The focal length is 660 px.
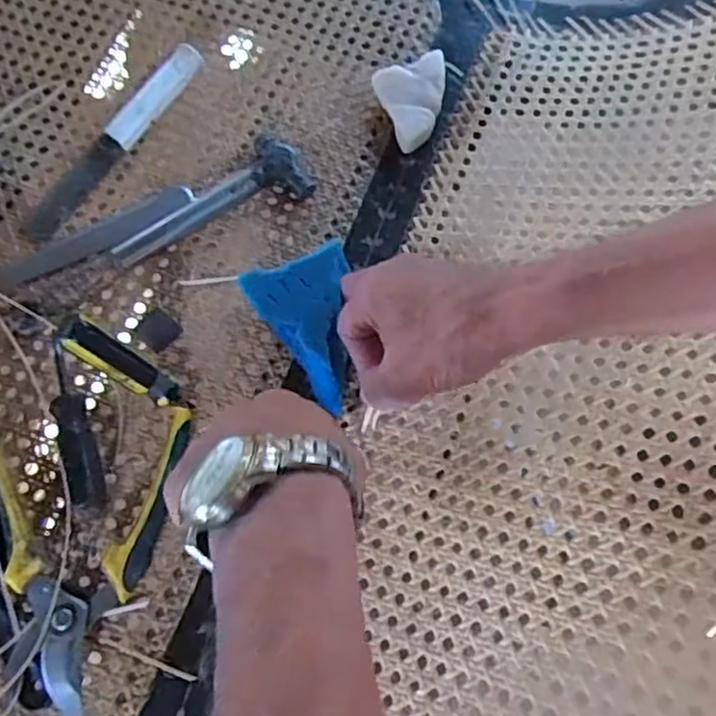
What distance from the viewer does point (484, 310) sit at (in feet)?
1.07

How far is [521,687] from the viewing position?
336 millimetres

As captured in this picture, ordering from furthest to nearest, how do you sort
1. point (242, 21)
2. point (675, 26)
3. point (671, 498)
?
point (242, 21) → point (675, 26) → point (671, 498)

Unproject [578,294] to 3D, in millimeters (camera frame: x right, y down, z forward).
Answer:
(103, -29, 309)

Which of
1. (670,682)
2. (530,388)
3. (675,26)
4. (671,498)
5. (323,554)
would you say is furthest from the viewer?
(675,26)

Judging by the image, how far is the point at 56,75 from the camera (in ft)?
1.73

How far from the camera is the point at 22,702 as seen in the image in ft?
1.28

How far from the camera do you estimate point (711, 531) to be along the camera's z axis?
330 mm

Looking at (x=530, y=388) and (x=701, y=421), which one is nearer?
(x=701, y=421)

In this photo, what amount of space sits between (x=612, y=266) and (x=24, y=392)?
0.38m

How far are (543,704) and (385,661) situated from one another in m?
0.09

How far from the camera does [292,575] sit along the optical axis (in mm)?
227

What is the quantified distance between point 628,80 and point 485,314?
0.924 feet

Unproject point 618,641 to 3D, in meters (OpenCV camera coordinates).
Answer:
(0.128, 0.140, 0.326)

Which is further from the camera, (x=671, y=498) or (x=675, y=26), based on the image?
(x=675, y=26)

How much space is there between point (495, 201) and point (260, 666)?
367 millimetres

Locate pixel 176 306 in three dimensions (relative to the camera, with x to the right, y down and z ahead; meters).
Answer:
(-0.130, -0.037, 0.473)

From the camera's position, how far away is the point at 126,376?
41.3 cm

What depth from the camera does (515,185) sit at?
480 millimetres

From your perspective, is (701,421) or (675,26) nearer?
(701,421)

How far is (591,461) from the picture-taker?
37.0 centimetres

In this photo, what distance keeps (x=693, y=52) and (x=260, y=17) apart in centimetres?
33.8

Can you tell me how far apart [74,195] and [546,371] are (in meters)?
0.36
